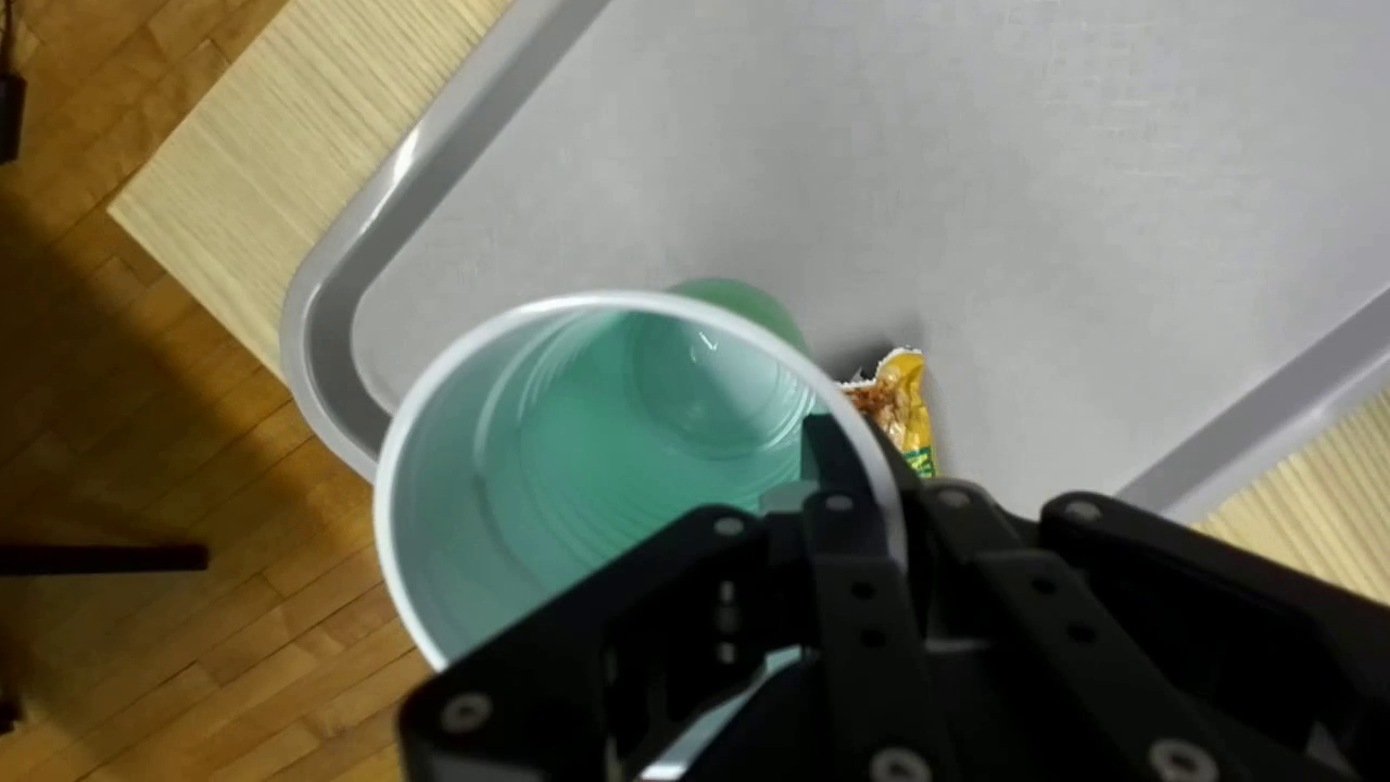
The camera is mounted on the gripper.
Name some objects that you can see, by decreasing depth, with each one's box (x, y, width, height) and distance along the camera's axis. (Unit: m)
- yellow snack wrapper: [841, 349, 97, 129], 0.286 m
- gray tray: [282, 0, 1108, 519], 0.285 m

